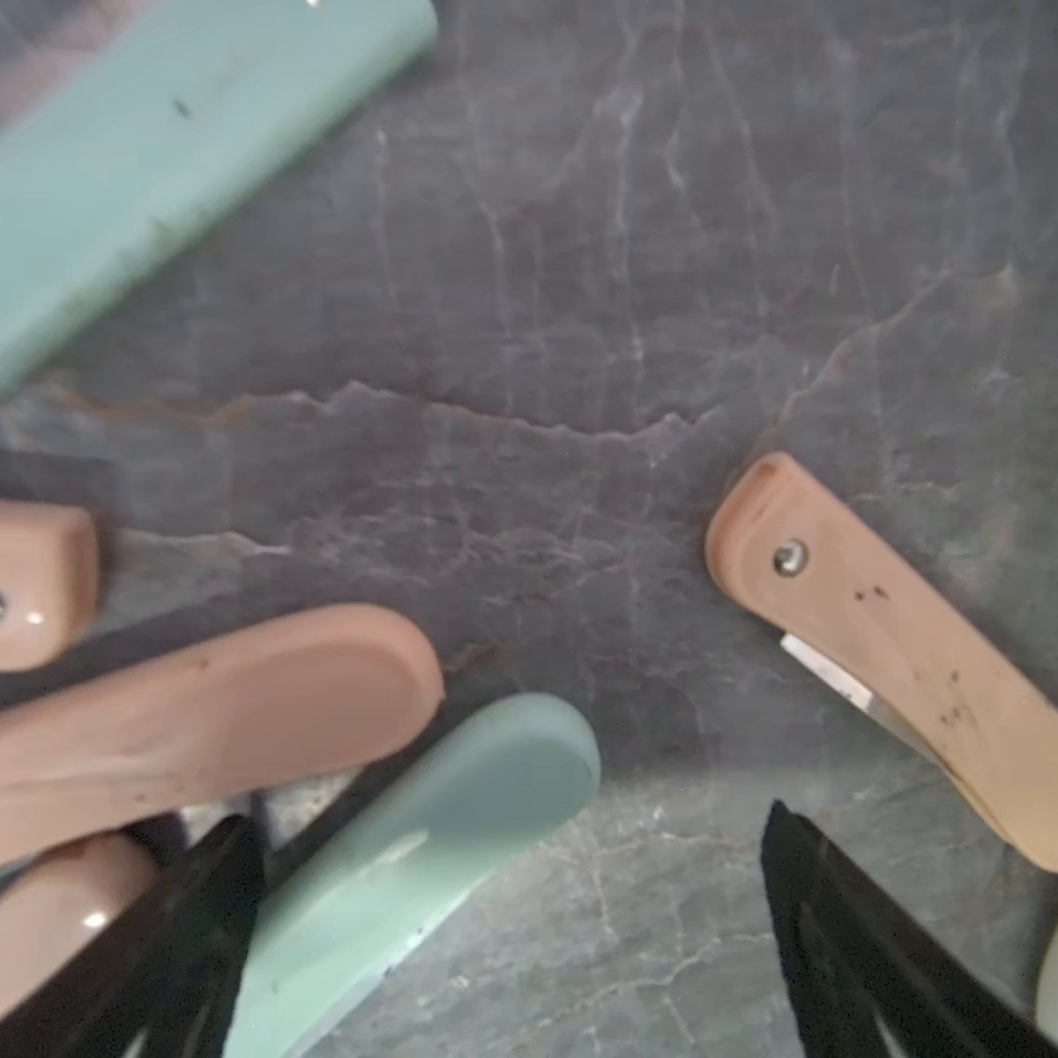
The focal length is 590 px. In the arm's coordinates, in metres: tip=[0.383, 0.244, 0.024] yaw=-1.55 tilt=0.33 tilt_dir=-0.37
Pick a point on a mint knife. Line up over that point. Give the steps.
Mint knife: at (417, 825)
Going straight down, the gripper lands at: (506, 852)
Error right in the image ≈ -0.015 m
Error up in the image ≈ 0.006 m
Image right, in the arm's axes = (cos(yaw), sin(yaw)) = (cos(-1.55), sin(-1.55)) = (0.021, -1.000)
Image up, in the arm's axes = (-sin(yaw), cos(yaw)) = (1.000, 0.021)
Move = error right × image right + error up × image up = -0.015 × (0.021, -1.000) + 0.006 × (1.000, 0.021) = (0.006, 0.015) m
Goal = tip + move = (0.383, 0.244) + (0.006, 0.015) = (0.389, 0.259) m
Length of the move = √(0.006² + 0.015²) = 0.016 m
Lined up before moving (within 0.02 m)? 0.016 < 0.02, so yes
